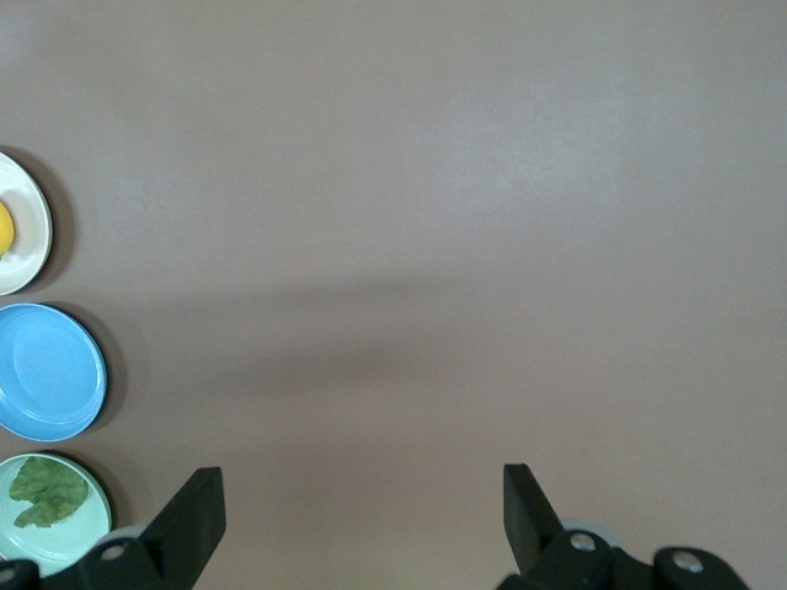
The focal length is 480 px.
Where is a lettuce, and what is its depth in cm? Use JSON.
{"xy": [47, 493], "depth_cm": 68.8}
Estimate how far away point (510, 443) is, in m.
0.622
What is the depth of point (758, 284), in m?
0.557
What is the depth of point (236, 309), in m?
0.628
